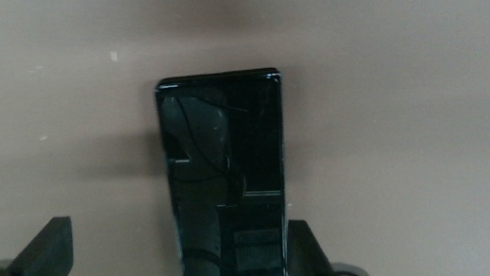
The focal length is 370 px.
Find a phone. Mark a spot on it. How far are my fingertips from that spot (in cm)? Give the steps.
Where the fingertips would meet: pixel (183, 228), depth ≈ 16.4 cm
Phone: pixel (220, 119), depth ≈ 20.9 cm
Forward = object depth - fingertip depth = 20.9 - 16.4 = 4.5 cm
Right of the fingertips ≈ 1.8 cm
Down from the fingertips ≈ -4.6 cm
Total distance = sqrt(forward^2 + right^2 + down^2) = sqrt(4.5^2 + 1.8^2 + (-4.6)^2) = 6.7 cm
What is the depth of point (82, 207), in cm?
24.1
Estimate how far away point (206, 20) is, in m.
0.202
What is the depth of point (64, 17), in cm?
20.0
